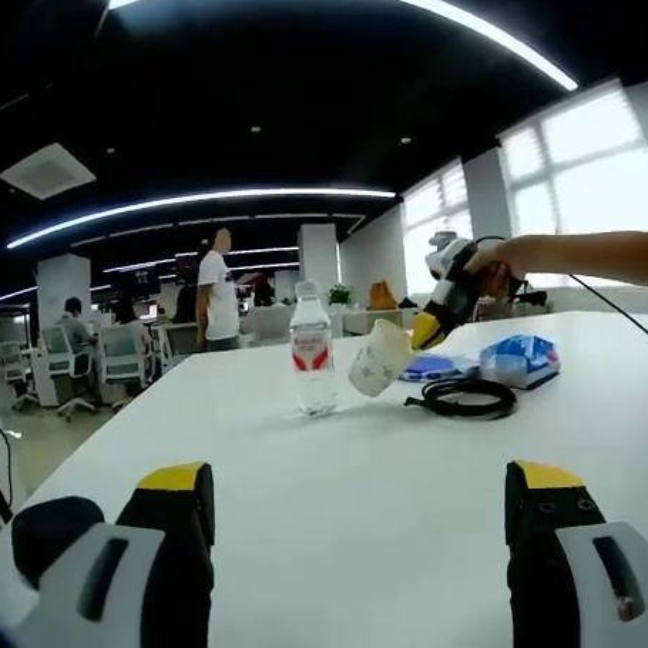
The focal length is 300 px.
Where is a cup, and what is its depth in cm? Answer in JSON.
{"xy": [386, 355], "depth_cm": 38.3}
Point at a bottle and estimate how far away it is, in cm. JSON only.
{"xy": [309, 326], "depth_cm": 37.9}
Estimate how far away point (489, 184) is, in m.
3.186
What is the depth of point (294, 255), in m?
5.857
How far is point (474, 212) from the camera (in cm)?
356.0
